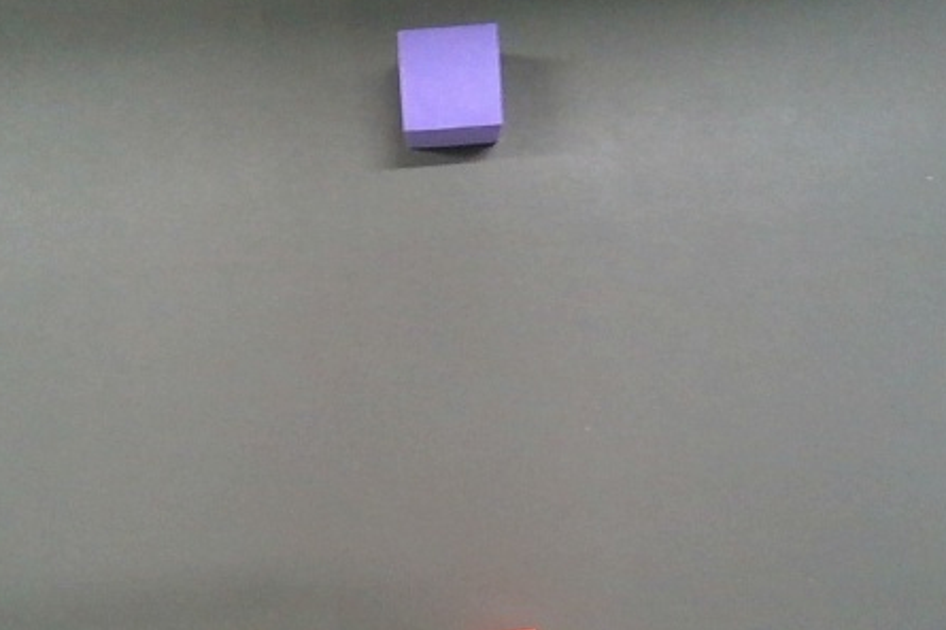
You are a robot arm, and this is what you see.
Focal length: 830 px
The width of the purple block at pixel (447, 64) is 0.062 m.
